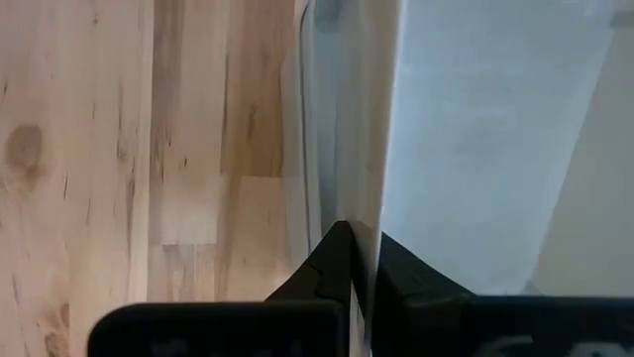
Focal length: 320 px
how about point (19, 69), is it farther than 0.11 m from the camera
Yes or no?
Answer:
yes
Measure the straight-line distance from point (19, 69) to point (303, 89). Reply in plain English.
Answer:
Close to 0.167 m.
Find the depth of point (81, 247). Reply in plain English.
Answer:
The depth is 0.201 m.
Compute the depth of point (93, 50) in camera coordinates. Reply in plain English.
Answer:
Close to 0.190 m.
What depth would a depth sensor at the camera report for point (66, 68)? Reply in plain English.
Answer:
Close to 0.186 m.
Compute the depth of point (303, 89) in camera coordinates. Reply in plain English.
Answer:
Point (303, 89) sits about 0.233 m away.
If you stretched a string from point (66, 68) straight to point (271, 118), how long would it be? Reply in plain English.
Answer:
It's about 0.124 m.
